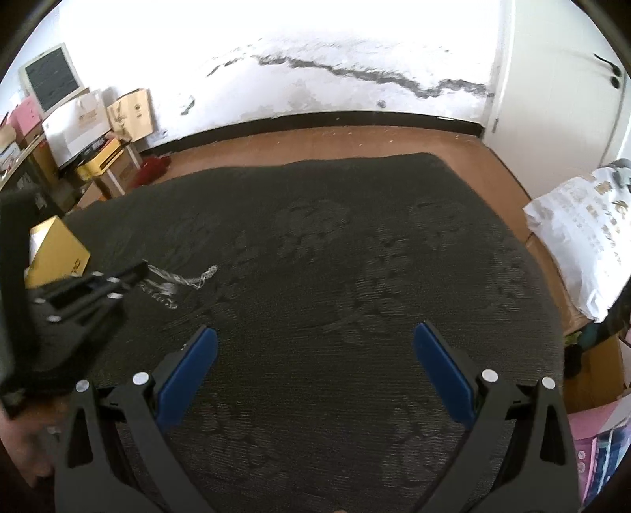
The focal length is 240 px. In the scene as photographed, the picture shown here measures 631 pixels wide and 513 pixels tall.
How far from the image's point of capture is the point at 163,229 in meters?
0.31

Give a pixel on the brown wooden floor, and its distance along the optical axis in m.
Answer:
(335,138), 1.282 m

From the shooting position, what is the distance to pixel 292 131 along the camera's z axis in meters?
1.38

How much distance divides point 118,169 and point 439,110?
2.08 metres

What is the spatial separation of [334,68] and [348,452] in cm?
154.5

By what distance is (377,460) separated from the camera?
0.14 metres

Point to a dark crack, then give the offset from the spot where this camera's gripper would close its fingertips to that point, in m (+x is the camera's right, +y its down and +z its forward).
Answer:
(355,75), offset (0.221, -1.098, 0.969)

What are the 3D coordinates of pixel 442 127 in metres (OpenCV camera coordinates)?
(0.849, -0.886, 1.304)

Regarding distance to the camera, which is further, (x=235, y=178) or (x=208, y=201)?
(x=235, y=178)

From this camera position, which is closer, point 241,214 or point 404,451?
point 404,451

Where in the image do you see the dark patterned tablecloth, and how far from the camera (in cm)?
[335, 276], 24.2 cm

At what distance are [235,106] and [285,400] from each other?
62.25 inches

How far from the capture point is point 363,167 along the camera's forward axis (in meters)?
0.35

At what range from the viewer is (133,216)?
13.35 inches

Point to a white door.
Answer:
(552, 99)

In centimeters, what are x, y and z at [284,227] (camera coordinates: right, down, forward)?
(-3.9, -3.7, 28.6)

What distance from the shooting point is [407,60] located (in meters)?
0.98

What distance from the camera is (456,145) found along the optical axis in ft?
4.02

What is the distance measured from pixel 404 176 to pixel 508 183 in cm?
121.7

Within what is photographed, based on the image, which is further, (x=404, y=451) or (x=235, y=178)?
(x=235, y=178)

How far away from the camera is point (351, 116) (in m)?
1.31
